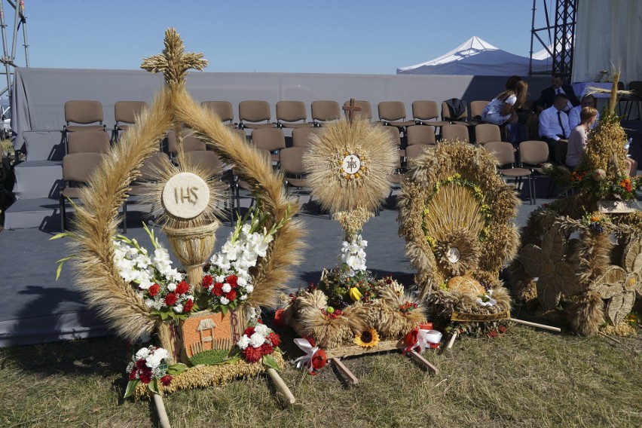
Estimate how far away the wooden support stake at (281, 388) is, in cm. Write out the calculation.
Opposite edges: (268, 368), (293, 404)
True size ≈ 24.0 cm
Apparent size = sqrt((293 - 268)^2 + (404 - 368)^2) = 44 px
Focal length ≈ 550 px
Distance from the camera = focal length * true size / apparent size = 550 * 24.0 / 44 = 300.0 cm
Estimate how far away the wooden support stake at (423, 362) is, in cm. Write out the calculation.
Opposite edges: (409, 351), (438, 374)
True size ≈ 22.5 cm
Apparent size = sqrt((438 - 409)^2 + (374 - 351)^2) = 37 px
Distance from the camera = focal length * true size / apparent size = 550 * 22.5 / 37 = 334.5 cm
